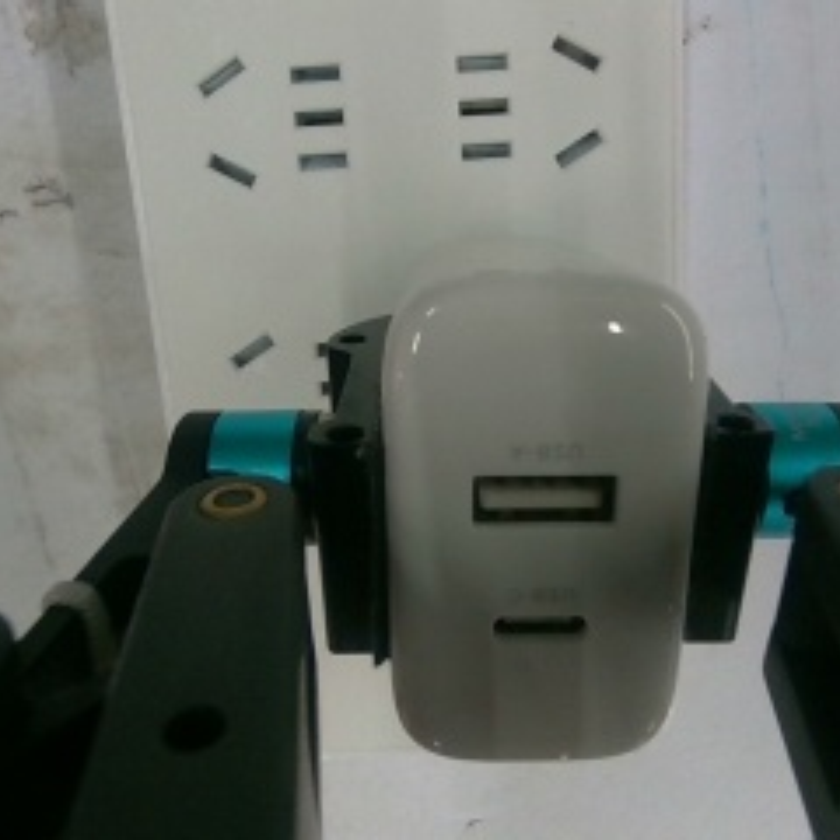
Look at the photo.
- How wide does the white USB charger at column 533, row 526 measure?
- 3.3 centimetres or so.
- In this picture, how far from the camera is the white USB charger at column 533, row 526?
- The camera is 8.4 centimetres from the white USB charger at column 533, row 526.
